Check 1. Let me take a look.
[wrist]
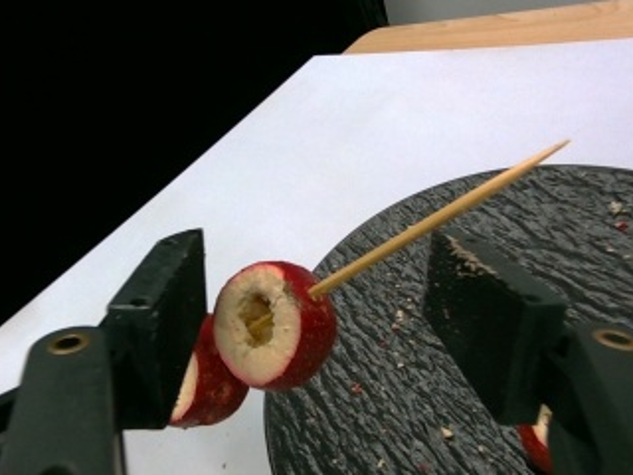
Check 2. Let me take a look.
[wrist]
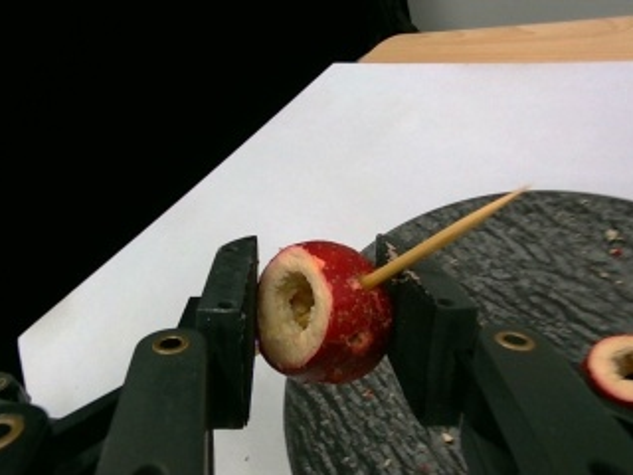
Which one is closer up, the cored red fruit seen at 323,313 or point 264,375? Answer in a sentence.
That's the cored red fruit seen at 323,313.
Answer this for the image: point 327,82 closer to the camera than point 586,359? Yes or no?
no
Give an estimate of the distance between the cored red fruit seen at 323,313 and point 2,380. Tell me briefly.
~0.240 metres
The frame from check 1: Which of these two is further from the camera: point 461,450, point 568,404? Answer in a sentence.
Point 461,450 is the more distant one.
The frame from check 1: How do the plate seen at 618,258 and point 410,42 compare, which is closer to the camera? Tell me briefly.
Should be the plate seen at 618,258.
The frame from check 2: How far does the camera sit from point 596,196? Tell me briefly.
Close to 0.224 metres.
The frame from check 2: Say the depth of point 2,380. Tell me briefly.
0.228 metres or so.
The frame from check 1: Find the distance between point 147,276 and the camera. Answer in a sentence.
It's about 0.078 metres away.
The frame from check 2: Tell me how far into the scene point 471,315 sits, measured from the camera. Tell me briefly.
Somewhere near 0.072 metres.
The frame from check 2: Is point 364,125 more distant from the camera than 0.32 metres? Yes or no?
yes
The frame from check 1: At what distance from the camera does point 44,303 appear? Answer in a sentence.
The depth is 0.414 metres.
